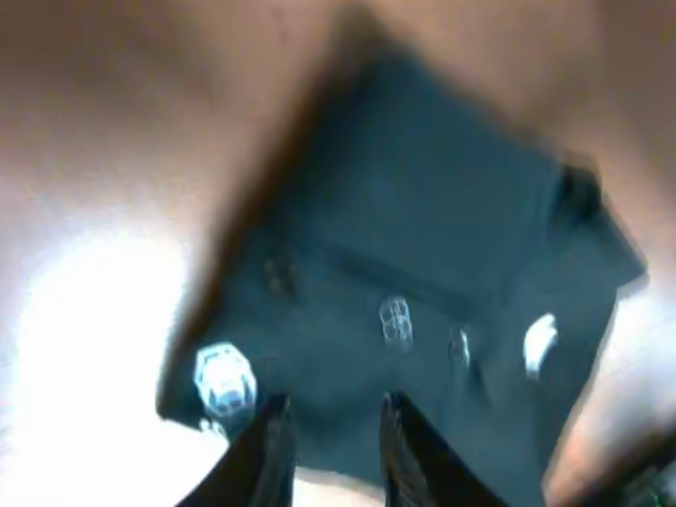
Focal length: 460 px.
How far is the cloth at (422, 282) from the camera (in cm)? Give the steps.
Real span: about 17.6 cm
Endpoints: (340, 472), (491, 125)
Apparent span = sqrt((491 - 340)^2 + (472 - 125)^2) = 378 px
Depth = focal length * real span / apparent span = 460 * 17.6 / 378 = 21.4 cm
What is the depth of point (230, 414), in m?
0.184
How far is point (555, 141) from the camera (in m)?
0.271
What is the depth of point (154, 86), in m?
0.163
